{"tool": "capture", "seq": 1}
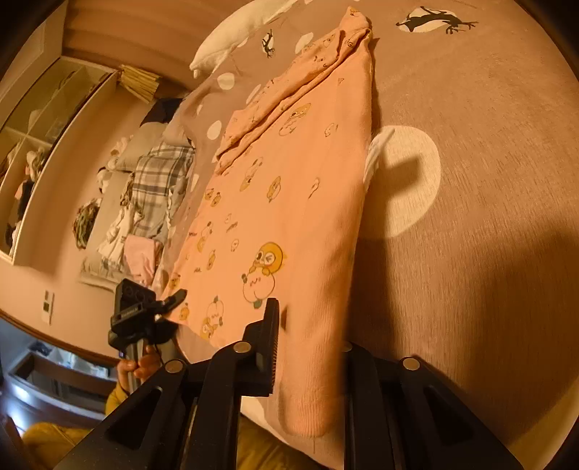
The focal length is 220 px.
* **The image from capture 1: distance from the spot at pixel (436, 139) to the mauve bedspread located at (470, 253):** 6 centimeters.
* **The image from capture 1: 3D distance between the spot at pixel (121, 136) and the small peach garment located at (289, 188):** 190 centimeters.
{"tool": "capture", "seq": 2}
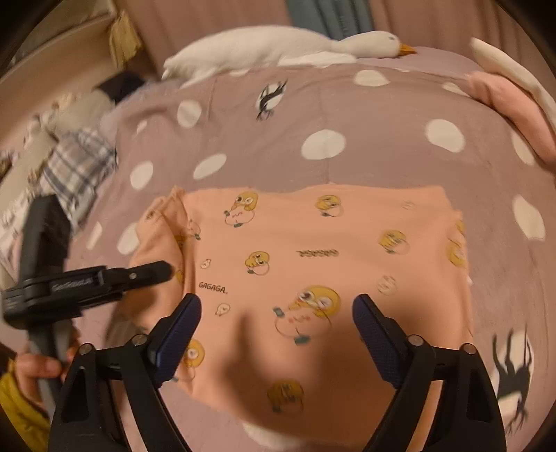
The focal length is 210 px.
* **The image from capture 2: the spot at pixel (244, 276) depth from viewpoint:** 19 centimeters.
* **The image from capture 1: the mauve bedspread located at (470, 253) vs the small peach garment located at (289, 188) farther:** The small peach garment.
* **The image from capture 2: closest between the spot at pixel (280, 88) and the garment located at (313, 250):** The garment located at (313, 250).
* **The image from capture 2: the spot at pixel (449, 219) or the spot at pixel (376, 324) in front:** The spot at pixel (376, 324).
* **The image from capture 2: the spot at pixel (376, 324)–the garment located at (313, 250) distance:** 10 centimeters.
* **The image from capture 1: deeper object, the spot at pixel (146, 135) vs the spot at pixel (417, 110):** The spot at pixel (146, 135).
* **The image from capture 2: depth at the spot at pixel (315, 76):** 33 centimeters.
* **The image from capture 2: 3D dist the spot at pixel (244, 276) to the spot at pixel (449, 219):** 19 centimeters.
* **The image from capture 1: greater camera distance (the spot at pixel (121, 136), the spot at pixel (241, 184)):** The spot at pixel (121, 136).
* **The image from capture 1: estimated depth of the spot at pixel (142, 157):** 100 centimeters.
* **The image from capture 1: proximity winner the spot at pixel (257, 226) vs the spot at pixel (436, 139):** The spot at pixel (436, 139).
